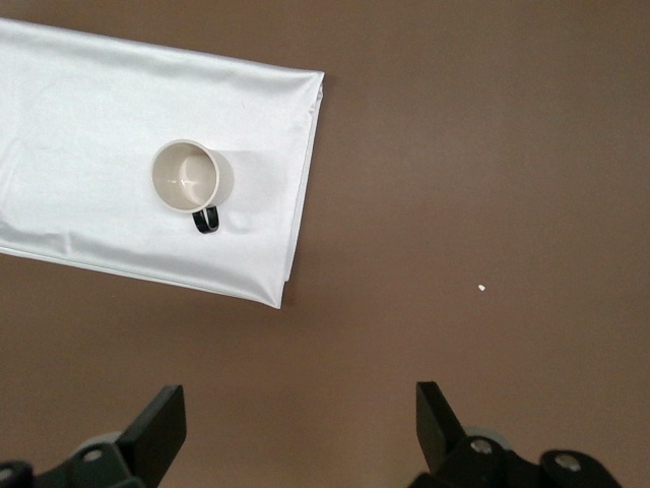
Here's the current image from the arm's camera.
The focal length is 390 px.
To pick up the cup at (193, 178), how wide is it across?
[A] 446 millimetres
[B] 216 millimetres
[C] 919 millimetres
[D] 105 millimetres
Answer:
D
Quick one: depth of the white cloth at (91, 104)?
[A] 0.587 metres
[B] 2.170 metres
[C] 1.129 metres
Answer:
A
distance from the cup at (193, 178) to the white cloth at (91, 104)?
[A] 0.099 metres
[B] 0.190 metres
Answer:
B
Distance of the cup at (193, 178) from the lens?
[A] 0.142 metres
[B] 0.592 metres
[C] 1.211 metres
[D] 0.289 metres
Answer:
B
